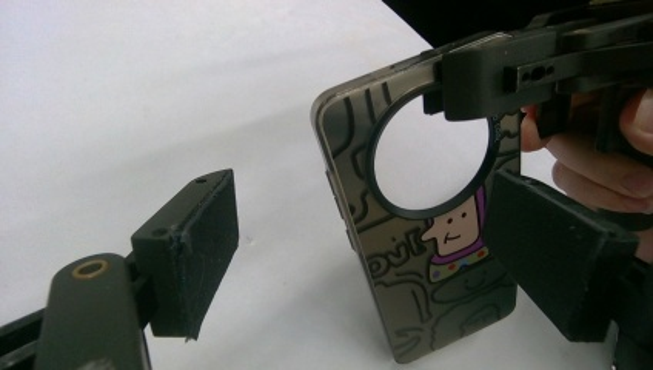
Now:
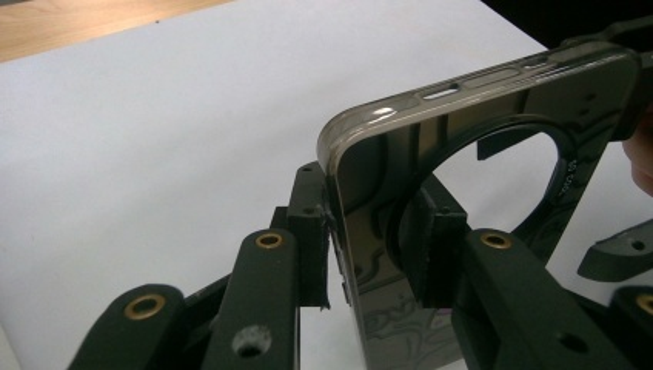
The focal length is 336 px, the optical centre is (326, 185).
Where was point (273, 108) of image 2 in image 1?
[203, 111]
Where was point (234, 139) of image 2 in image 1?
[151, 140]
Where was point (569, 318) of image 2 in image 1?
on the gripper
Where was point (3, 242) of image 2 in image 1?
out of view
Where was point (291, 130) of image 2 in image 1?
[222, 136]
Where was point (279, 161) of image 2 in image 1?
[204, 169]
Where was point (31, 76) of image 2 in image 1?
out of view
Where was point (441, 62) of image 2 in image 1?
hidden
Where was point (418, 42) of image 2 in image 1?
[364, 65]
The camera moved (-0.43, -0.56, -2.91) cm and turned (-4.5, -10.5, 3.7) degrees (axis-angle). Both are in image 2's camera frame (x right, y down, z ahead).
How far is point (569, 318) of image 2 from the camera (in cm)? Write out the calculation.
Match in image 1: it moves with the camera, so can't triangulate
Depth by eye: about 5.2 cm
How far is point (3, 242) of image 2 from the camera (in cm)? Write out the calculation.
Match in image 1: out of view, so can't triangulate
Depth by eye: about 19.7 cm
